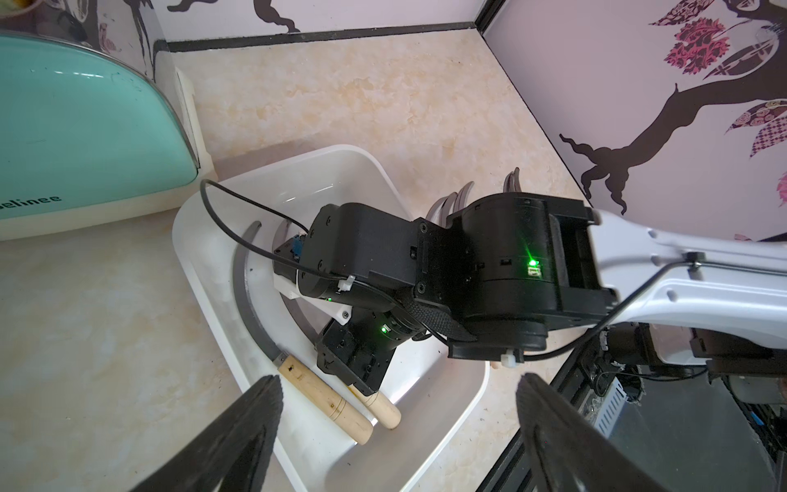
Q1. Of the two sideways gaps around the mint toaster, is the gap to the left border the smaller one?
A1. Yes

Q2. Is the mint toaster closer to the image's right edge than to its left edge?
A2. No

